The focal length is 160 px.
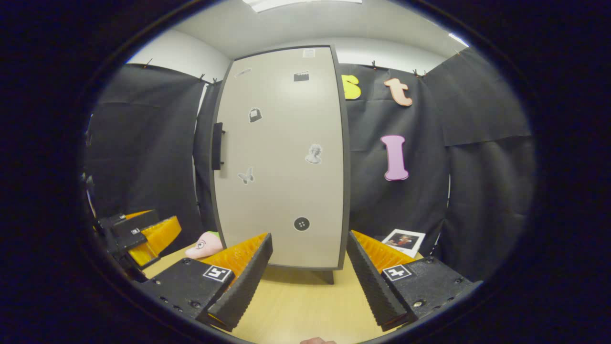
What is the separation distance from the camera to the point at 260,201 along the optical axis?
0.38 m

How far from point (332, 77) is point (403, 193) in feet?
2.67

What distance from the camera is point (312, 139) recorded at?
352mm

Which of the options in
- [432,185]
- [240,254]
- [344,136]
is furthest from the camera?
[432,185]

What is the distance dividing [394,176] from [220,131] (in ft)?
2.90

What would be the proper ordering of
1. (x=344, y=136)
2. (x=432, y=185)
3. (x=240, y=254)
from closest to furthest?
(x=240, y=254) → (x=344, y=136) → (x=432, y=185)

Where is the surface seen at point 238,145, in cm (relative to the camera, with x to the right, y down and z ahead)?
(-18.2, -9.3, 37.6)

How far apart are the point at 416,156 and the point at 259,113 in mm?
884

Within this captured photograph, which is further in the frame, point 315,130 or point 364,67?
point 364,67

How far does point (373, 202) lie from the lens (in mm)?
841

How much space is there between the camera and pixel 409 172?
0.77 metres

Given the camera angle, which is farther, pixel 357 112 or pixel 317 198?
pixel 357 112

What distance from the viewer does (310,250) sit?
0.39m

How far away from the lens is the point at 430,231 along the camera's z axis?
76.0 centimetres

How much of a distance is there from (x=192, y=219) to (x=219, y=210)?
0.86 metres

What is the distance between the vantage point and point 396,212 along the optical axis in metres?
0.81

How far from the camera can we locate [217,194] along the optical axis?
15.65 inches

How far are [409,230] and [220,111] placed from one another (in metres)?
1.23

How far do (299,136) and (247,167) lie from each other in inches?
6.37

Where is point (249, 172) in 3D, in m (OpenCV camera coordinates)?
(-0.148, -0.010, 0.379)

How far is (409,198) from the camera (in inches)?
30.95

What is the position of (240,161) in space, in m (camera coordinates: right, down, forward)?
(-0.177, -0.042, 0.379)

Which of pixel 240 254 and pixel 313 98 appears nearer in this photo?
pixel 240 254
